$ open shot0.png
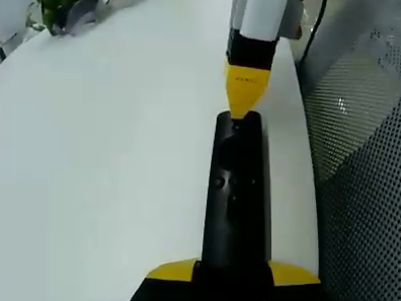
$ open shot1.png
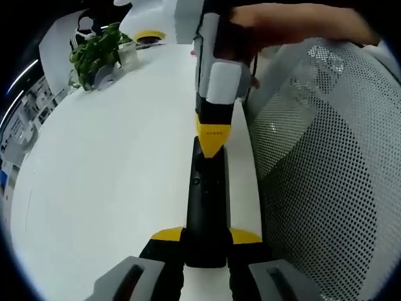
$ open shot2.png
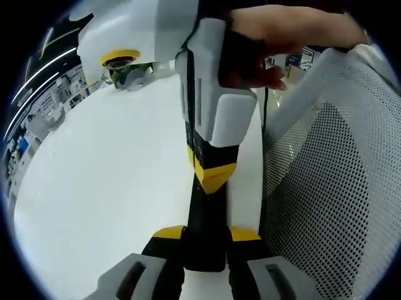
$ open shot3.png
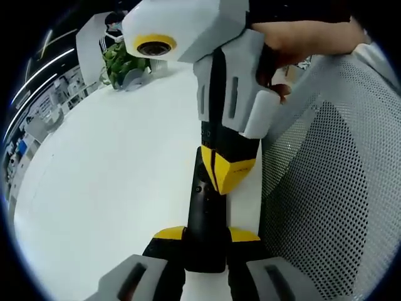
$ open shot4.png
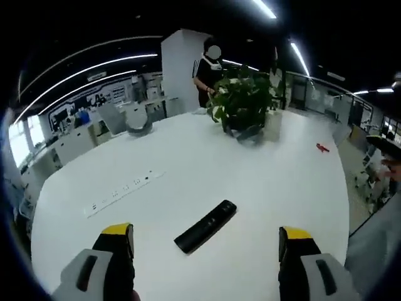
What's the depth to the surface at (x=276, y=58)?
1268 mm.
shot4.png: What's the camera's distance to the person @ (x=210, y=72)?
1225 mm.
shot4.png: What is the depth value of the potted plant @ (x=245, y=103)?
546 mm.
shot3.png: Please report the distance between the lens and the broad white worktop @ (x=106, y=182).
160 mm.
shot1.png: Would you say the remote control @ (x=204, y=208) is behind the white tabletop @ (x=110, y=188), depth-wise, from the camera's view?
No.
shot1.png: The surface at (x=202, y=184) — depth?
141 mm.
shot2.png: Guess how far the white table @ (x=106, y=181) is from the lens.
160 mm.
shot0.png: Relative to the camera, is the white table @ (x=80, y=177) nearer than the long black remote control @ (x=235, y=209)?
No.
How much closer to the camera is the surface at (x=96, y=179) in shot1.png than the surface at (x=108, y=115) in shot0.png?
57 mm.
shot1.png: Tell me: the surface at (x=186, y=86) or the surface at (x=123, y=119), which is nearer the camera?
The surface at (x=123, y=119).
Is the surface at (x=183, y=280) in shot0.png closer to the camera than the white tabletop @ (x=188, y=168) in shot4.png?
Yes.
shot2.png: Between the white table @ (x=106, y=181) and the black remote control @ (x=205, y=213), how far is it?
159 mm.
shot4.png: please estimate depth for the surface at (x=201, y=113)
1027 mm.
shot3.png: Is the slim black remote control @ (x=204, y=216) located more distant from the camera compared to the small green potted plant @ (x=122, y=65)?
No.
